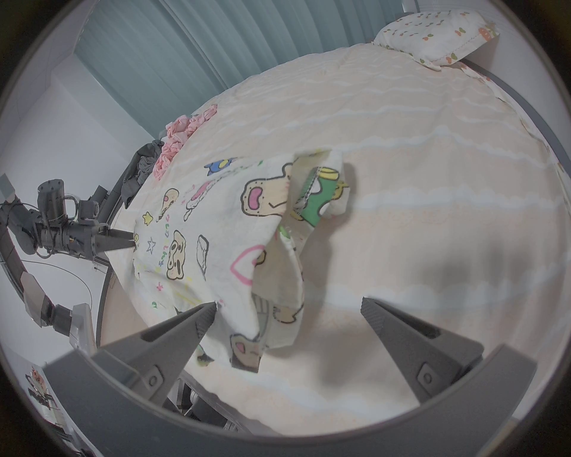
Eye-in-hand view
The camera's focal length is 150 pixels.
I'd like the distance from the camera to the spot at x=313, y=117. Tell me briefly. It's roughly 20.1 cm from the lens.
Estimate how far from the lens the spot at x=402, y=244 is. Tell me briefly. It's 9.1 cm away.
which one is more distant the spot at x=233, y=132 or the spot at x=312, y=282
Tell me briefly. It would be the spot at x=233, y=132.
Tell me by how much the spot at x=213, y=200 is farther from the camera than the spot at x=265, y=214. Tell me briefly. It's 2.0 cm farther away.
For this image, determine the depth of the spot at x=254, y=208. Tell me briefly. 9.0 cm from the camera.
